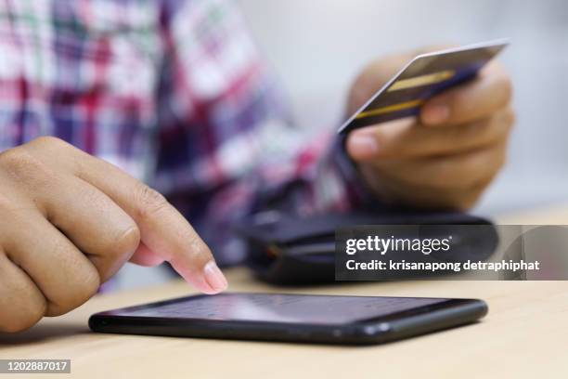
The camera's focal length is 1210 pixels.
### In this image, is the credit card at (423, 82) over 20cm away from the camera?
yes

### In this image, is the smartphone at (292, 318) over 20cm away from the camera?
yes

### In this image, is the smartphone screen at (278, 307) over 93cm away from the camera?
no

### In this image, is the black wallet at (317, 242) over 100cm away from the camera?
no

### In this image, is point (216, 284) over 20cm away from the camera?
yes

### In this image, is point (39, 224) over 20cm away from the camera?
yes

